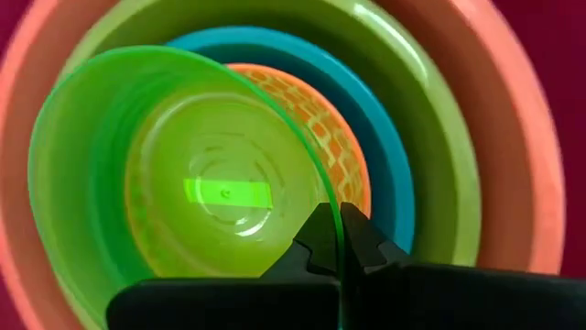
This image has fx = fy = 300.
Please tell me the depth of the bright green bowl at <197, 165> as seen from the camera. In centimeters, please. about 13.4 centimeters
Depth reading at the teal blue bowl at <380, 137> in centimeters? about 11.7 centimeters
Please give distance of the point at <371, 129> from the teal blue bowl at <380, 137>. In centimeters, please. about 0.5 centimeters
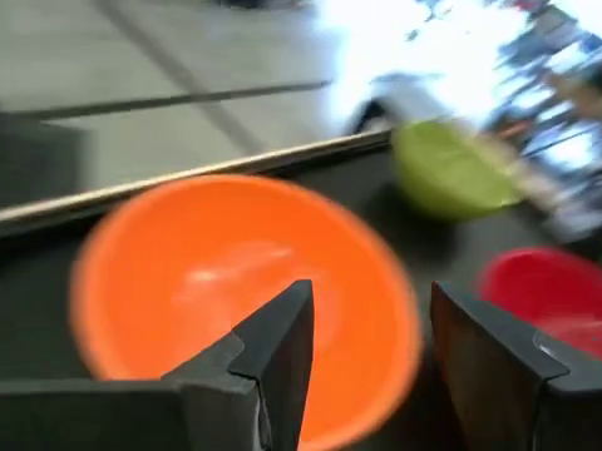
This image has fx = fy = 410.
Please tell me the depth of the point at <558, 395> as seen from the camera. In centimeters, please. about 5.1 centimeters
Depth reading at the point at <0, 372> in centimeters? about 28.8 centimeters
Please give distance of the point at <489, 40> from the orange bowl at <231, 276>. In centimeters, please. about 368.6 centimeters
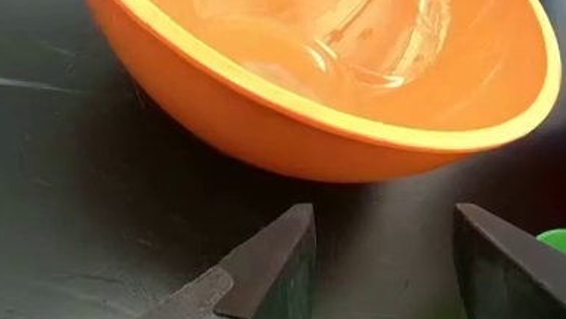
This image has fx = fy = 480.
Please tell me the depth of the orange bowl at <306, 22> as seen from the camera. In centimeters, please. about 27.9 centimeters
Depth reading at the point at <424, 30> in centimeters? about 26.4 centimeters
Please give distance of the point at <368, 211> from the orange bowl at <306, 22>. In centimeters, please. about 11.7 centimeters
